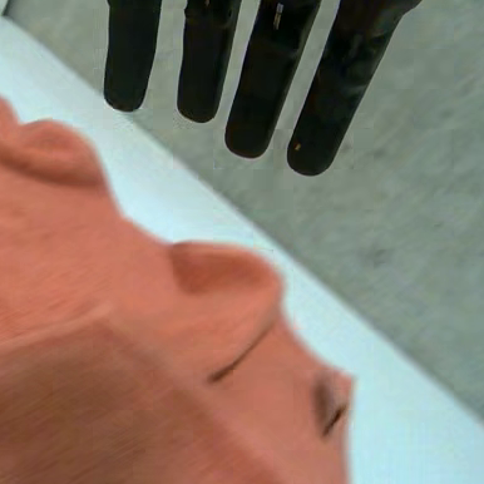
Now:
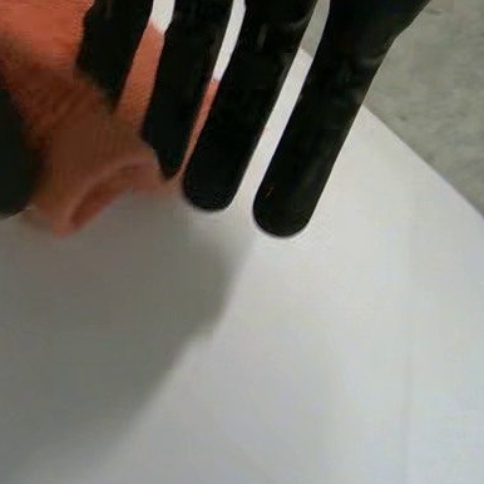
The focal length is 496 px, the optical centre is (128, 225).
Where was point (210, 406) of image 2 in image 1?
out of view
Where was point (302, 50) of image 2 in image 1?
[440, 389]
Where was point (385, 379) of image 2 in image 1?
out of view
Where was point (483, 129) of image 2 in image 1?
out of view
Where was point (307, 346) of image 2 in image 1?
out of view
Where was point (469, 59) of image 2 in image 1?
out of view
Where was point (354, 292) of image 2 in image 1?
out of view
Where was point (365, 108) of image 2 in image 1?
out of view
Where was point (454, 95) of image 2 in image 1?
out of view
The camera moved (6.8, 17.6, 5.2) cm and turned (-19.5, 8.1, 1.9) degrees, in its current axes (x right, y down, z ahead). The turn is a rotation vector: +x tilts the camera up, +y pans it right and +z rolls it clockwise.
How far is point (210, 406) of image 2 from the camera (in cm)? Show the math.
Same point in image 1: out of view, so can't triangulate
Depth by eye ~ 13.4 cm
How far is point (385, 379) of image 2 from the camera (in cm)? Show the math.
Same point in image 1: out of view, so can't triangulate
Depth by eye ~ 19.1 cm
